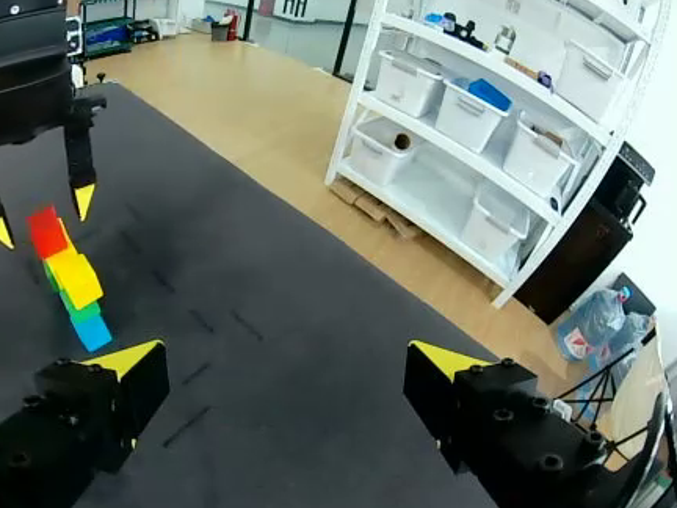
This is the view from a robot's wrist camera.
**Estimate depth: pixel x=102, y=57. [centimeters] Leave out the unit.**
222.4

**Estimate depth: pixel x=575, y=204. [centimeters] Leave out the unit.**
105.3

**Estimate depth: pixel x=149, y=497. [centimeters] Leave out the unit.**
18.5

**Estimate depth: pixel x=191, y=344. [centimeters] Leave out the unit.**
29.6

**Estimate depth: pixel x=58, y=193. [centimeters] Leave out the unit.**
35.6

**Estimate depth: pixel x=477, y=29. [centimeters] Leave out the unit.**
127.4

